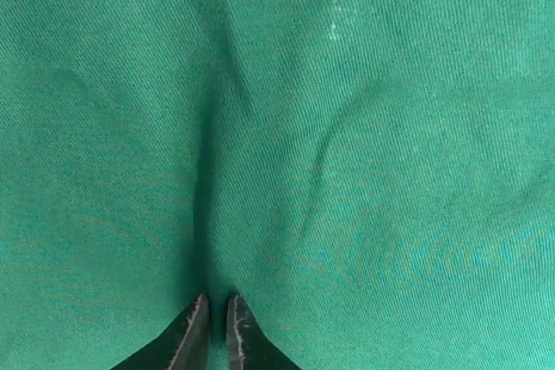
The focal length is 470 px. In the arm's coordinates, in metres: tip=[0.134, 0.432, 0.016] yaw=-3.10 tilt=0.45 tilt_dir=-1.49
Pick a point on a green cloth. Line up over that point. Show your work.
Green cloth: pixel (370, 146)
Where the gripper would land: (217, 306)
Error right in the image ≈ 0.040 m
Error up in the image ≈ 0.053 m
Image right, in the arm's axes = (cos(yaw), sin(yaw)) = (cos(-3.10), sin(-3.10)) = (-0.999, -0.042)
Image up, in the arm's axes = (-sin(yaw), cos(yaw)) = (0.042, -0.999)
Move = error right · image right + error up · image up = 0.040 · (-0.999, -0.042) + 0.053 · (0.042, -0.999) = (-0.038, -0.055) m
Goal = tip + move = (0.134, 0.432) + (-0.038, -0.055) = (0.096, 0.377) m
Distance to move = √((-0.038)² + (-0.055)²) = 0.067 m
Lined up before moving (within 0.02 m)? 0.067 ≥ 0.02, so no
